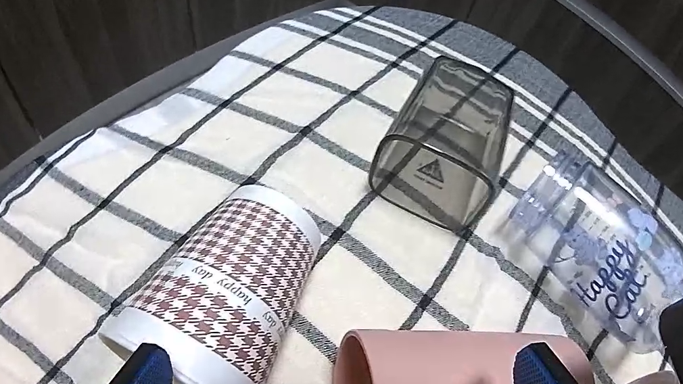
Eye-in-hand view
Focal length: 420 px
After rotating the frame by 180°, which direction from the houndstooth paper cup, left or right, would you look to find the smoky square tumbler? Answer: left
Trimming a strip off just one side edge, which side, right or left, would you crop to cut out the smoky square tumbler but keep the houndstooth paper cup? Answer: right
